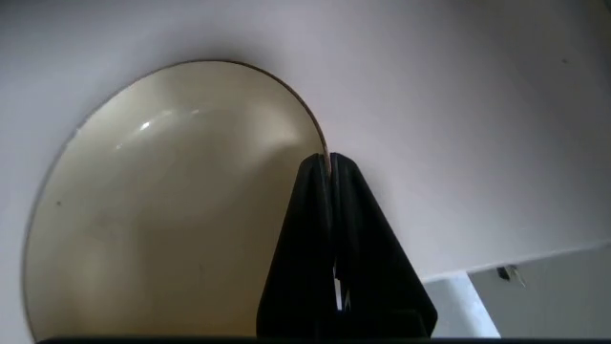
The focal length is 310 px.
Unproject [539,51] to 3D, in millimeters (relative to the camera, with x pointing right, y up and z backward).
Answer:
(118, 60, -157)

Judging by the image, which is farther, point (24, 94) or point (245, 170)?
point (24, 94)

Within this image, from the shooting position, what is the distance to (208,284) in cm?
16.2

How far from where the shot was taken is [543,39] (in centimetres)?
15.7

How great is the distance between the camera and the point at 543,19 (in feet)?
0.523

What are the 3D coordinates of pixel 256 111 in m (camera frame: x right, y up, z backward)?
(-0.026, 0.032, -0.167)

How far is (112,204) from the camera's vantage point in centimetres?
17.2

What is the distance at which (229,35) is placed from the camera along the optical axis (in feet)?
0.655

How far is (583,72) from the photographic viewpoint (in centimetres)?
15.1

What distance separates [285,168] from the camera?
0.160m

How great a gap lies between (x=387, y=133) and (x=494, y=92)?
56 millimetres

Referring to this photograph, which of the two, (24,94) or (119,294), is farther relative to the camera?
(24,94)

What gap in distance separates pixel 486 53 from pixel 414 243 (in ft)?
0.342

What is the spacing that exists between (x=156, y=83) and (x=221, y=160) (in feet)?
0.184

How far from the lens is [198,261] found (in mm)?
166

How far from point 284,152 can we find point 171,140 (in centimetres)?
6.6

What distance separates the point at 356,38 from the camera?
0.179 meters

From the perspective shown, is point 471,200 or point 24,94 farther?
point 24,94

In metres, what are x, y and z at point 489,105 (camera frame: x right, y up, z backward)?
(0.092, 0.033, -0.157)

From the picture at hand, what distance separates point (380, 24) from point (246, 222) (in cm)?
13.3

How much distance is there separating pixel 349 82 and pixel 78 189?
0.158 m
